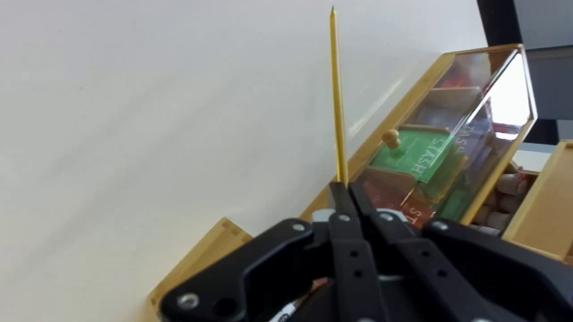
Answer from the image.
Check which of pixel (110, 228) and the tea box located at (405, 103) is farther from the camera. The tea box located at (405, 103) is deeper.
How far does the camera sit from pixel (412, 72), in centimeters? Maybe 42.8cm.
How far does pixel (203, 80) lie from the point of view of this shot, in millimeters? I'd say 273mm.
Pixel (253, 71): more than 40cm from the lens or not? Nope.
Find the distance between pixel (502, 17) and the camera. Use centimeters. 207.4cm, roughly.
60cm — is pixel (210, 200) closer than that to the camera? Yep.
